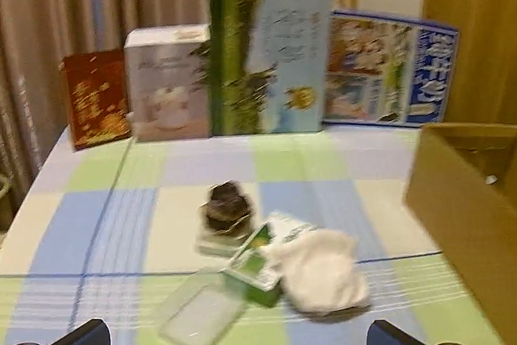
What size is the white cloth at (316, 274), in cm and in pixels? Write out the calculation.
Physical size ≈ 8.1 cm
Opposite edges: (304, 231), (327, 313)
Apparent size = √((327 − 304)² + (313 − 231)²) = 85 px
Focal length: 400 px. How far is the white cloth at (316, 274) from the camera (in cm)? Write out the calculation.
Depth = focal length × physical size ÷ apparent size = 400 × 8.1 ÷ 85 = 38.1 cm
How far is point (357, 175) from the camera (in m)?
0.60
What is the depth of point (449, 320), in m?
0.38
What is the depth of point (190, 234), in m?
0.48
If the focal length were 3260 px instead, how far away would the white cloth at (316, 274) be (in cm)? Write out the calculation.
Depth = focal length × physical size ÷ apparent size = 3260 × 8.1 ÷ 85 = 310.7 cm
